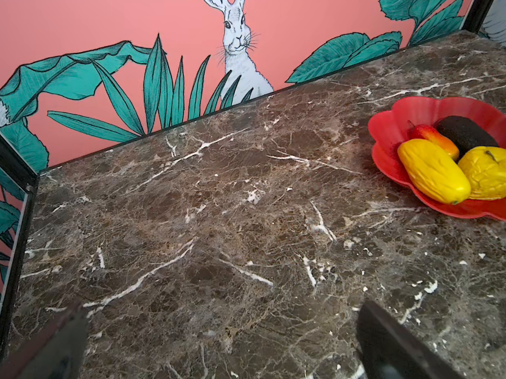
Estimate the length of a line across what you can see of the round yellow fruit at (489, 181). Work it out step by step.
True size ≈ 6.8 cm
Edges: (489, 147), (489, 200)
Size in the image = 200 - 147 = 53 px
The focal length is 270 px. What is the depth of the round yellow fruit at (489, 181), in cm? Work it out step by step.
Distance = focal length × true size / size in the image = 270 × 6.8 / 53 = 34.6 cm
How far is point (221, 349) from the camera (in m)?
0.33
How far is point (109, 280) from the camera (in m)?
0.41
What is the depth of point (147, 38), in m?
0.54
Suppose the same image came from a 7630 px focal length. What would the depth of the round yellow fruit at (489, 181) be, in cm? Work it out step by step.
Distance = focal length × true size / size in the image = 7630 × 6.8 / 53 = 978.9 cm
